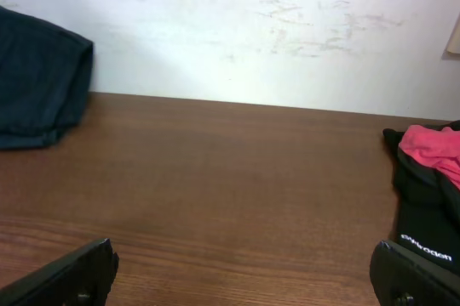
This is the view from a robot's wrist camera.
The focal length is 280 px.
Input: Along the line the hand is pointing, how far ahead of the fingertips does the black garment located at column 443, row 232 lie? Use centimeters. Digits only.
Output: 18
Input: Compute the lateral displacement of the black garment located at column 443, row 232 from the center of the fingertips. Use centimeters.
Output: right: 23
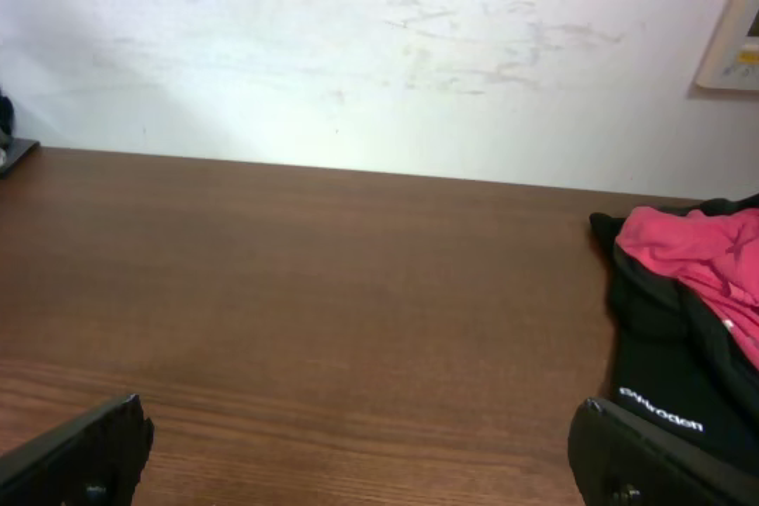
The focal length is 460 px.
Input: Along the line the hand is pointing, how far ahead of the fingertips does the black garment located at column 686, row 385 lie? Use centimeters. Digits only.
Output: 18
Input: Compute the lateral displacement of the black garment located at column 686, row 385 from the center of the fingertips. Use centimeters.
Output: right: 23
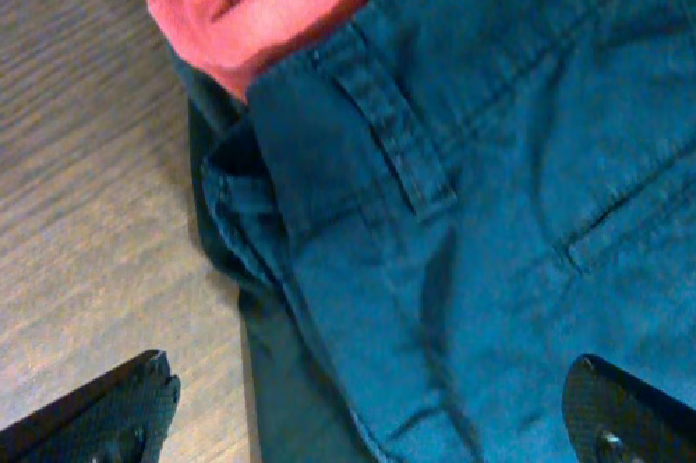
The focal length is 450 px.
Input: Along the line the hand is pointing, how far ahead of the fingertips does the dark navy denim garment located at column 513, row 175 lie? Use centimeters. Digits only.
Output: 5
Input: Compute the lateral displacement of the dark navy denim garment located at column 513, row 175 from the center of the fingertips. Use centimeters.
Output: right: 4
